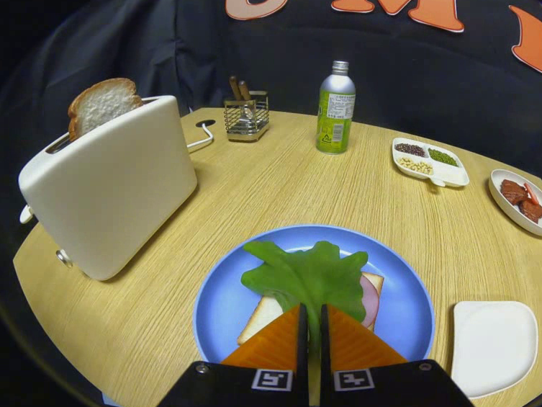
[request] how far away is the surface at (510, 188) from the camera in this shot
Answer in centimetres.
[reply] I'd estimate 28.4 centimetres.
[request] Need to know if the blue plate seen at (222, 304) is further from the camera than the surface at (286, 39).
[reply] No.
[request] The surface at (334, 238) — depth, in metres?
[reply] The camera is 0.232 metres from the surface at (334, 238).
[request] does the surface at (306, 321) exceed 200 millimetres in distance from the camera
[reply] No.
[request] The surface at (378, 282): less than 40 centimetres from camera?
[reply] Yes.
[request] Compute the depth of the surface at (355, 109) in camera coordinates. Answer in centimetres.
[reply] Maybe 63.2 centimetres.
